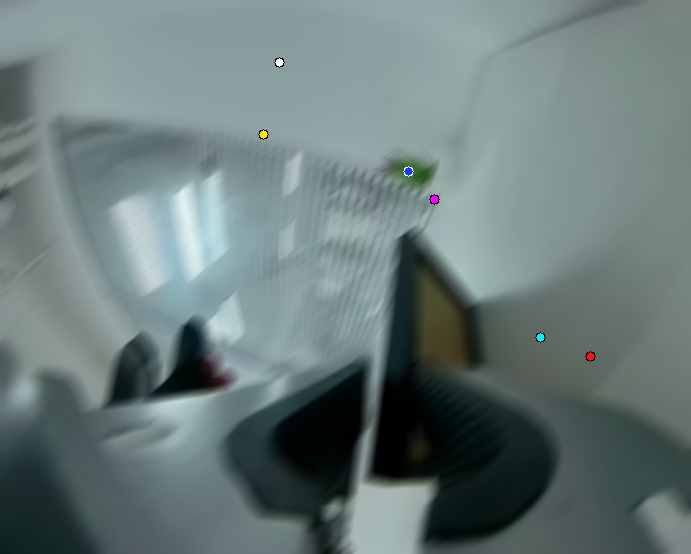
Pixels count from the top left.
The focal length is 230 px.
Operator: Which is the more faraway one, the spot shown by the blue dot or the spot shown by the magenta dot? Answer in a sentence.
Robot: Ranking the spot shown by the blue dot and the spot shown by the magenta dot by depth, the farther comes out as the spot shown by the magenta dot.
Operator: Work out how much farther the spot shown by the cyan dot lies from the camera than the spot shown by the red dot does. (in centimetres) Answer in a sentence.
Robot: The depth offset of the spot shown by the cyan dot relative to the spot shown by the red dot is 4.1 cm.
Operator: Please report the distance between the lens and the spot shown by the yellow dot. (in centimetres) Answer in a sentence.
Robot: From where the picture was taken, the spot shown by the yellow dot is about 47.5 cm away.
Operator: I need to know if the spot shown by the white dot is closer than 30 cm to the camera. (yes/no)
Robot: no
